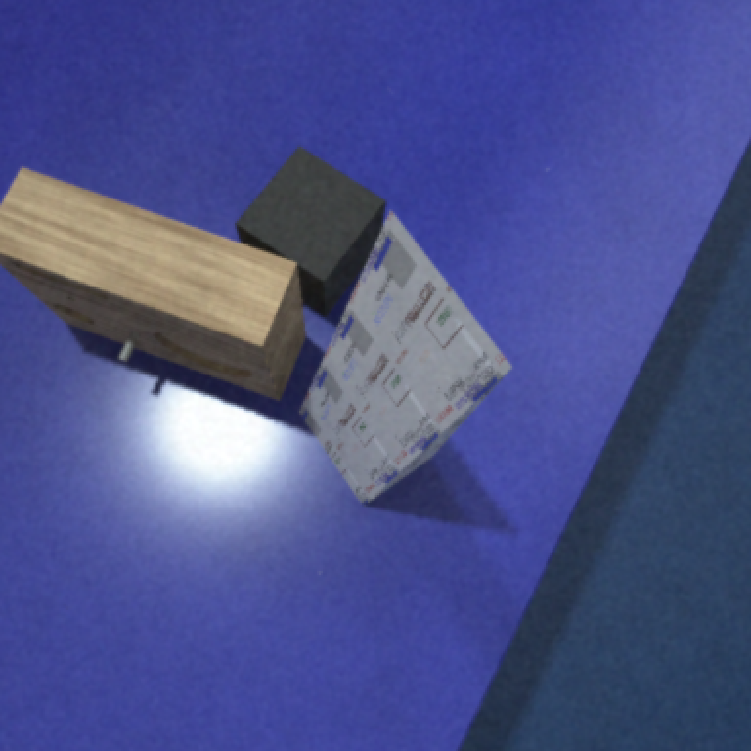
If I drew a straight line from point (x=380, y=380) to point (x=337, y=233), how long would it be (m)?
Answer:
0.109 metres.
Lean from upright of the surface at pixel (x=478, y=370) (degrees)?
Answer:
13°.
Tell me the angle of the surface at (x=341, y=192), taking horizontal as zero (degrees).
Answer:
0°.
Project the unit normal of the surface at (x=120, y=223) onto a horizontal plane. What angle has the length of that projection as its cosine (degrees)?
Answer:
90°.
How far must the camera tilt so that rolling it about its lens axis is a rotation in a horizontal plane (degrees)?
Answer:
14°.
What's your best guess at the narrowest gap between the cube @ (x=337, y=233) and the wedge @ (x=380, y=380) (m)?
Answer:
0.037 metres.
